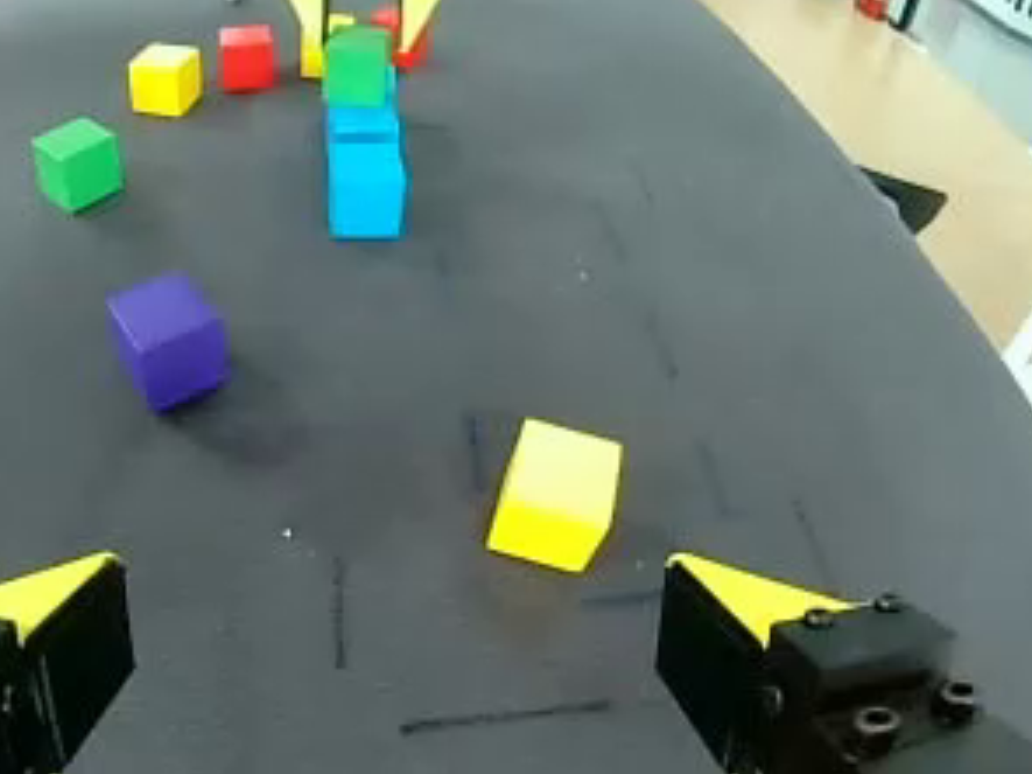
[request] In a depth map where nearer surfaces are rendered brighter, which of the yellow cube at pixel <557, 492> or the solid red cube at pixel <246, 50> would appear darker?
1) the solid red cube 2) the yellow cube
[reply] 1
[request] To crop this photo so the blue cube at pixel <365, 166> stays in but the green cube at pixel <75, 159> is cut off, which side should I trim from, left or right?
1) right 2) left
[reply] 2
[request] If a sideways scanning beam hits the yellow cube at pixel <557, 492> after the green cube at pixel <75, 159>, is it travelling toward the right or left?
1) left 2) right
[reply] 2
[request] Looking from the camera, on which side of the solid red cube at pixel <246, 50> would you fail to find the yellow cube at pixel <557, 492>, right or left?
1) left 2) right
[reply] 1
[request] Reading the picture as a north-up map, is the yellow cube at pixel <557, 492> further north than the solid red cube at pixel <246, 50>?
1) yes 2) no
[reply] 2
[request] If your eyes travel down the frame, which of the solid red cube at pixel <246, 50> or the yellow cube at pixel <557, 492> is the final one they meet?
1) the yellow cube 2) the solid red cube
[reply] 1
